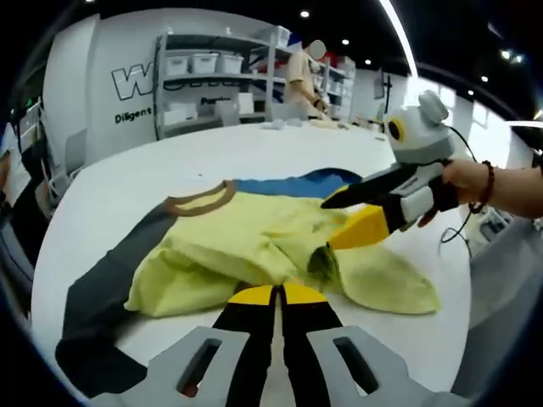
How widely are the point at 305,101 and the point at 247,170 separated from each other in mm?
1379

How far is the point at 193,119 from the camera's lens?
1.719m

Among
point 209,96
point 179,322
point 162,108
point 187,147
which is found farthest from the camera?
point 209,96

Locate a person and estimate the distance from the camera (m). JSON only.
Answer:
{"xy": [300, 77], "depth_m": 1.316}

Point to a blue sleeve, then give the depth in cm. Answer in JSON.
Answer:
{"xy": [292, 185], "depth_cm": 36.3}

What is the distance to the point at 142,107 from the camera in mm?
1603

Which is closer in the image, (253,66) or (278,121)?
(278,121)

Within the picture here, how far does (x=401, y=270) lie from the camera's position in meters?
0.189

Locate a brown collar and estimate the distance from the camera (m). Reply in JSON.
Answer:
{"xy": [199, 202], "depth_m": 0.289}

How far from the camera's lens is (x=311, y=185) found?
1.216 ft

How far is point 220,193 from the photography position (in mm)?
319

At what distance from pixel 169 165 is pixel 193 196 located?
0.238 metres

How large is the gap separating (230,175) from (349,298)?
34.9cm

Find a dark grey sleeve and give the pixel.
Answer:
[107,292]

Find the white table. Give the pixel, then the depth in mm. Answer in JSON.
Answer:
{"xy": [170, 164], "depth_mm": 457}

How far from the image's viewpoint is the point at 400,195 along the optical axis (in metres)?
0.120

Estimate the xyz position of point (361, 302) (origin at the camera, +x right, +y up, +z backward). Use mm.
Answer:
(92, -106, -156)

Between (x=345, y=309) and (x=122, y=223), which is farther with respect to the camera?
(x=122, y=223)

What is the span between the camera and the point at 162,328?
0.117 metres

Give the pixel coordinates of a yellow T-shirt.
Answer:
(255, 242)

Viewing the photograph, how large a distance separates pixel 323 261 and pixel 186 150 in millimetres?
598

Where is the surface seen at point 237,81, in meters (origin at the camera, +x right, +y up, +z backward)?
(-0.611, 1.983, -2.410)

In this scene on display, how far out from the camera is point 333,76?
11.308 ft
